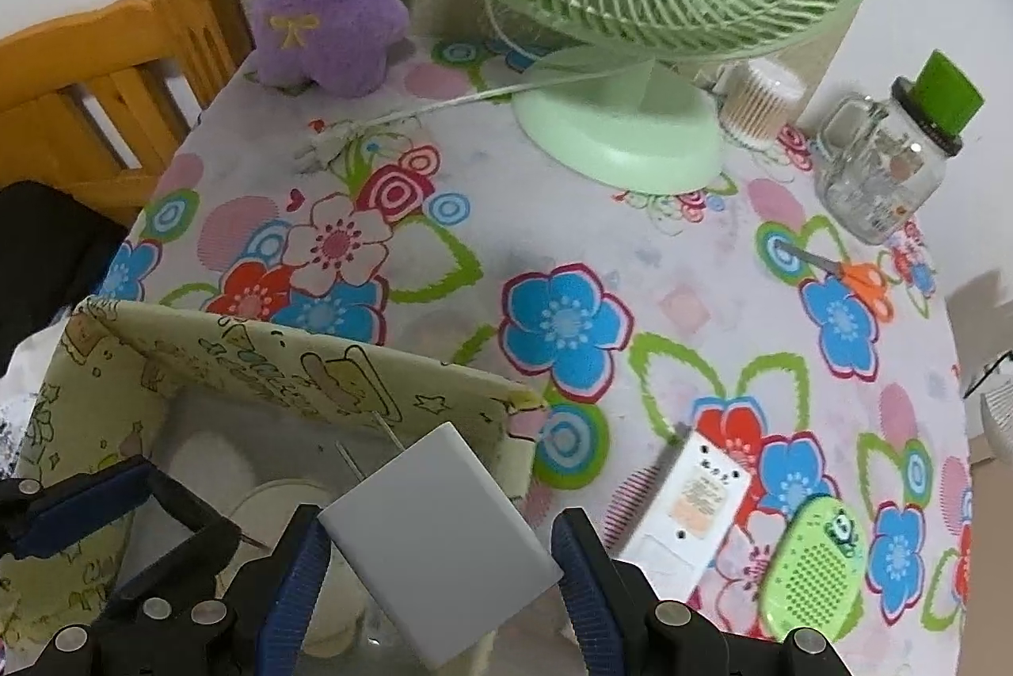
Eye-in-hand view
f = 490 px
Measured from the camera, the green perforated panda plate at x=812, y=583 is 20 cm away.
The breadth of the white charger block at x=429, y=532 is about 4 cm.
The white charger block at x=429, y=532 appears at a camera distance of 11 cm.
